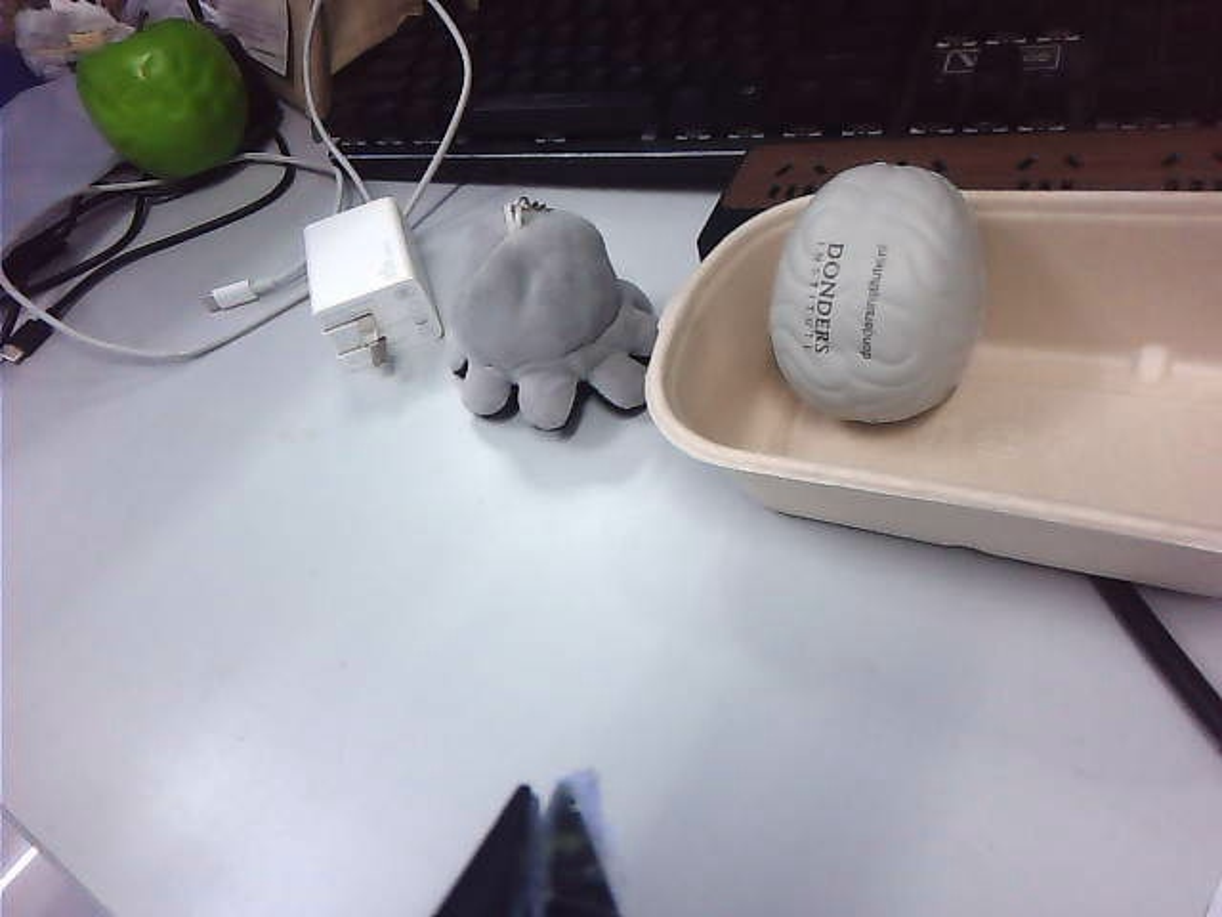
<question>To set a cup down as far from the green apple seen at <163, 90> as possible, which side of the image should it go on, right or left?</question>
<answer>Right.</answer>
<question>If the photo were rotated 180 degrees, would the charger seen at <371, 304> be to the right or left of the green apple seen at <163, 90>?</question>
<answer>Left.</answer>
